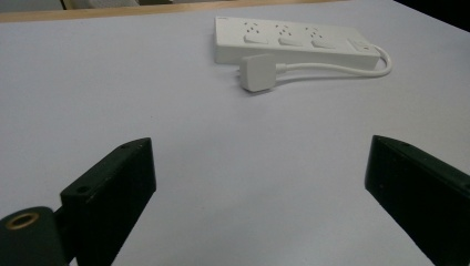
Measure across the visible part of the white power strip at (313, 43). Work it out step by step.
Real span ~ 21.0 cm
Edge pixels: (215, 40), (373, 46)
Span in the image = sqrt((373 - 215)**2 + (46 - 40)**2) = 158 px
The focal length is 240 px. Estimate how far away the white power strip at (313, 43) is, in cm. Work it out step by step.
Distance = focal length * real span / span in the image = 240 * 21.0 / 158 = 31.9 cm
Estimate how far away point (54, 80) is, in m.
0.24
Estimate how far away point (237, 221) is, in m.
0.16
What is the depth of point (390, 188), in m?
0.08
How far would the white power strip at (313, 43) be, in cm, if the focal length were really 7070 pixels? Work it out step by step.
Distance = focal length * real span / span in the image = 7070 * 21.0 / 158 = 939.7 cm
